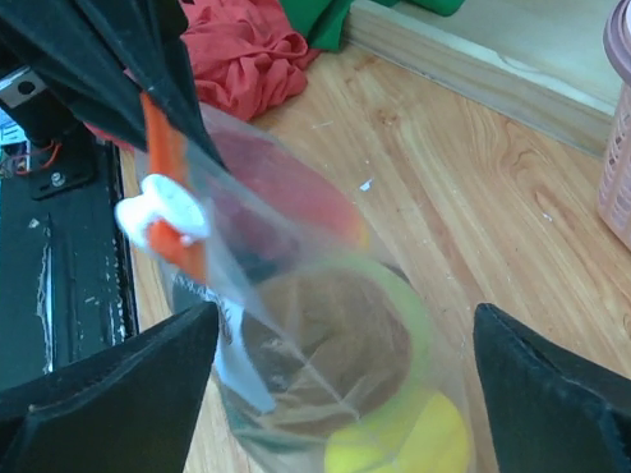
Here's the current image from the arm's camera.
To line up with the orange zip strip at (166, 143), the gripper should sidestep left.
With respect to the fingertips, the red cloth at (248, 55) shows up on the left side of the frame.
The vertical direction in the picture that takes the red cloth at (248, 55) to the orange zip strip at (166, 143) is down.
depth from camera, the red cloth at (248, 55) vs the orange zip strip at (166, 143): farther
